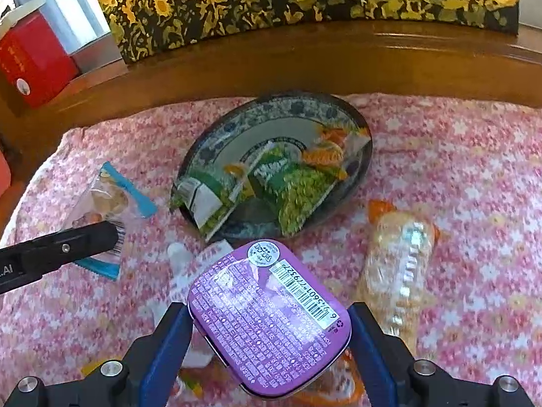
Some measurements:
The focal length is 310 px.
If I flick the long orange-ended cracker pack sideways toward whichever left-or-right border of the image is farthest, does it go right or left?
left

Trimming one side off the image so that the long orange-ended cracker pack is cut out, which side goes, the right or left?
right

